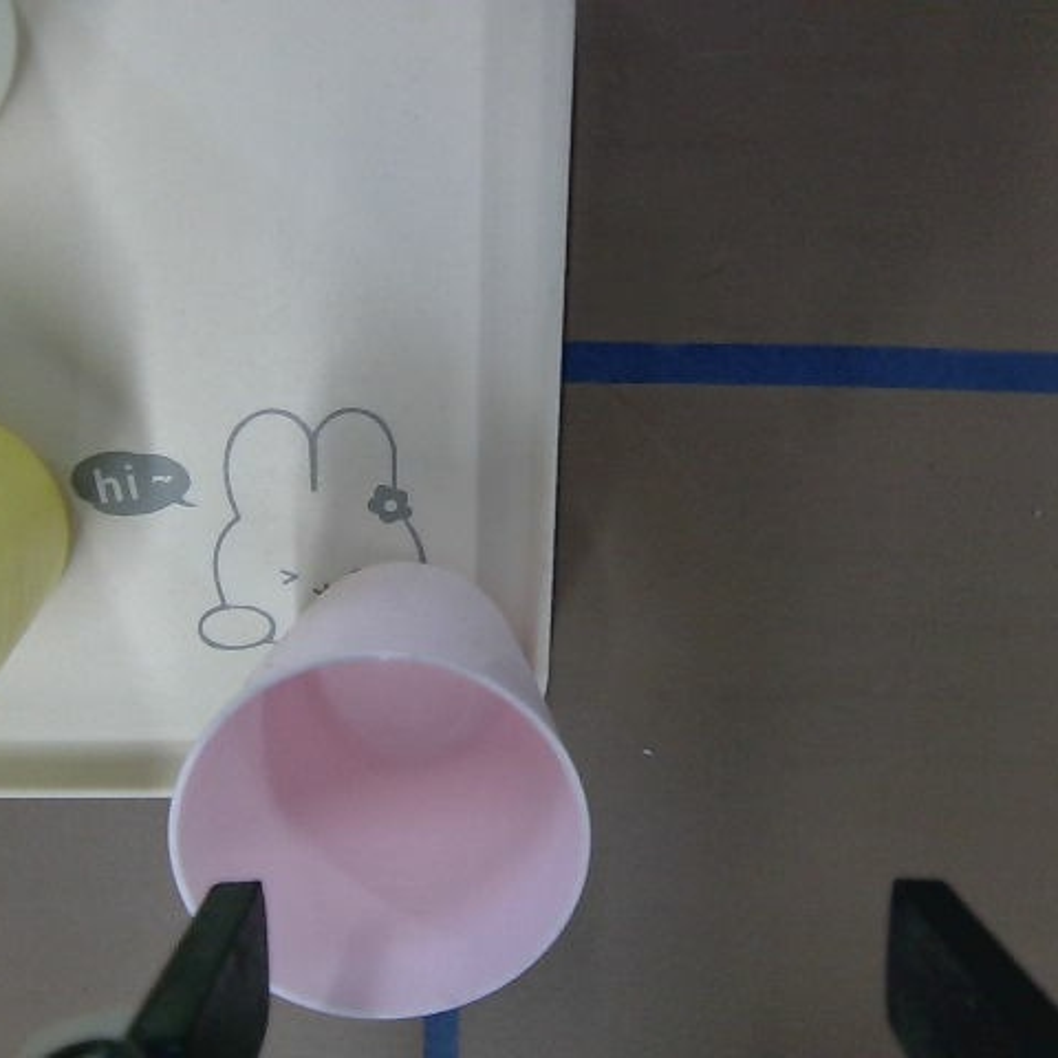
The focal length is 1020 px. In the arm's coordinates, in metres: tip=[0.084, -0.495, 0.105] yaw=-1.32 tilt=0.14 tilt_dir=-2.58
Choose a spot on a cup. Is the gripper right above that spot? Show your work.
Cup: at (386, 776)
Going straight down, the gripper lands at: (568, 802)
Offset right in the image ≈ -0.040 m
Offset up in the image ≈ -0.033 m, ignoring height (the point only appears above the landing spot because of the viewpoint)
Image right, in the arm's axes = (cos(yaw), sin(yaw)) = (cos(-1.32), sin(-1.32)) = (0.248, -0.969)
Image up, in the arm's axes = (-sin(yaw), cos(yaw)) = (0.969, 0.248)
Move = offset right × image right + offset up × image up = -0.040 × (0.248, -0.969) + (-0.033) × (0.969, 0.248) = (-0.042, 0.031) m
Target = tip + move = (0.084, -0.495) + (-0.042, 0.031) = (0.042, -0.464) m
Length of the move = √((-0.042)² + 0.031²) = 0.052 m
Lined up (within 0.02 m)? 0.052 ≥ 0.02, so no
